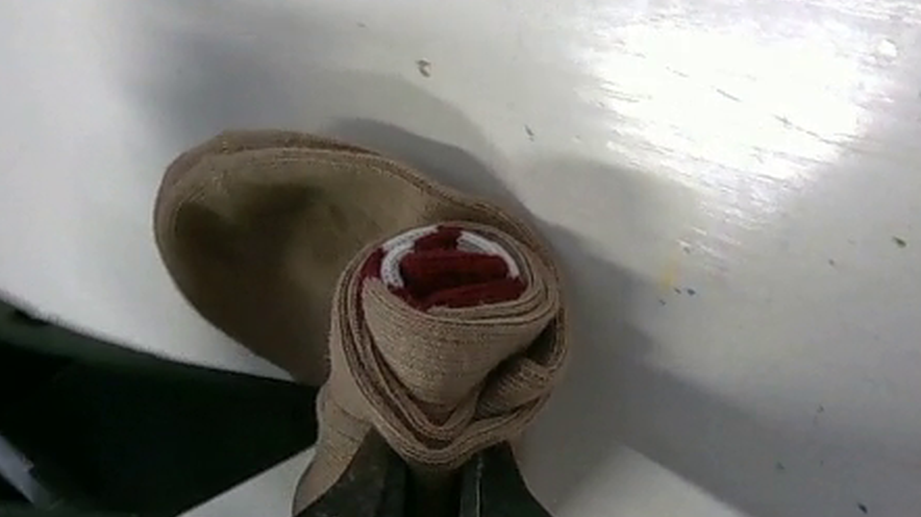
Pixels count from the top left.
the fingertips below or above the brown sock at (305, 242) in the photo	below
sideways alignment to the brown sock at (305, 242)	0.03 m left
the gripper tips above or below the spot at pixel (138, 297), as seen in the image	below
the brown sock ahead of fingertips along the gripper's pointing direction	0.04 m
